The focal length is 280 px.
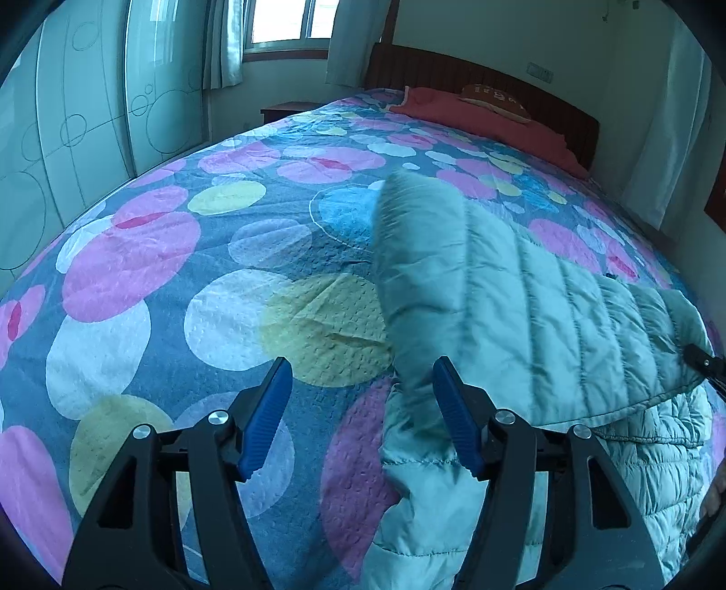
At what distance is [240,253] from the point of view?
0.230m

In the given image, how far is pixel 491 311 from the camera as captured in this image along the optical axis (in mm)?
151

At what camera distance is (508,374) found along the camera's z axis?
13.6 cm

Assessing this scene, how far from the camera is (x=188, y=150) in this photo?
1.658 meters

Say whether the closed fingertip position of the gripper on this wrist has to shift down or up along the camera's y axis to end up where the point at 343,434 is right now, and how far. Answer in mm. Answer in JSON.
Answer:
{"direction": "down", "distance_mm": 45}

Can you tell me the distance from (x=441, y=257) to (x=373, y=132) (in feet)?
2.078

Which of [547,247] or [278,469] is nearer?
[278,469]

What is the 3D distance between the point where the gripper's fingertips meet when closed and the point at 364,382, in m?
0.044

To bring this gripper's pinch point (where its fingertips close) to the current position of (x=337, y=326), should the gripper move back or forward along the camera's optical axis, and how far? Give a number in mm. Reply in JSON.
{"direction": "forward", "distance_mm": 65}

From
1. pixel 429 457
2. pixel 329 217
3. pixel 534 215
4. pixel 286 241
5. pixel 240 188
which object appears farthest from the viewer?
pixel 534 215

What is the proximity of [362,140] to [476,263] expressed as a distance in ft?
1.743

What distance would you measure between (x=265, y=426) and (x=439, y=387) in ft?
0.222

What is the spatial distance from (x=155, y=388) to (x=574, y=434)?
211mm

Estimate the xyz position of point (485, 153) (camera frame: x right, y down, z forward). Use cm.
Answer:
(37.4, -43.2, 72.3)

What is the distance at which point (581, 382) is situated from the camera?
0.466 feet

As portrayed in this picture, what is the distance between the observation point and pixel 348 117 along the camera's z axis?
0.775 m

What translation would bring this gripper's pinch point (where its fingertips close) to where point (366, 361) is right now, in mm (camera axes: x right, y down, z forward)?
(2, 10, 50)

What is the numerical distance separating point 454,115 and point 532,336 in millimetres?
1210

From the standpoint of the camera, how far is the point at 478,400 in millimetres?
83

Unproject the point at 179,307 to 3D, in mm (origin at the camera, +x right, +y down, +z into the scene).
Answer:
(-140, 11, 179)

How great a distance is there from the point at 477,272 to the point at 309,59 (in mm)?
1941

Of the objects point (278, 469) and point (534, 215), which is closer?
point (278, 469)

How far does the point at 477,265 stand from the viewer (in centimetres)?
16.6

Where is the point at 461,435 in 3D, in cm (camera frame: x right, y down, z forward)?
(3.1, 4.5, 7.7)

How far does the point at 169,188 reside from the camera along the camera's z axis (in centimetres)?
31.2

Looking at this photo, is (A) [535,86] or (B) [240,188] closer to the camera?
(B) [240,188]

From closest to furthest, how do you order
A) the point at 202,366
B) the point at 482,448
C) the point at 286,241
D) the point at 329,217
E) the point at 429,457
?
the point at 482,448 → the point at 429,457 → the point at 202,366 → the point at 286,241 → the point at 329,217
